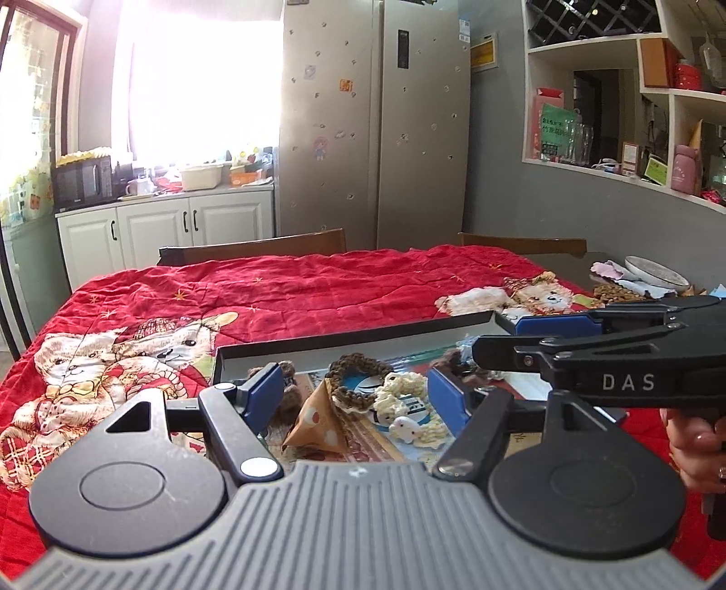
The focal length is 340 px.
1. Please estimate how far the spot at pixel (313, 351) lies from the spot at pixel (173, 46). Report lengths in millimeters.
About 2388 millimeters
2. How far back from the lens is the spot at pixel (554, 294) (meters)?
About 0.534 meters
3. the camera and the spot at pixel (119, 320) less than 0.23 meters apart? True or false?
False
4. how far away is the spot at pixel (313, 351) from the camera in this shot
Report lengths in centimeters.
About 33.2 centimeters
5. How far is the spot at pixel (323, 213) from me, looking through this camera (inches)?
About 57.4 inches
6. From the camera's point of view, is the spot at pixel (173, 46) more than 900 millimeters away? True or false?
True
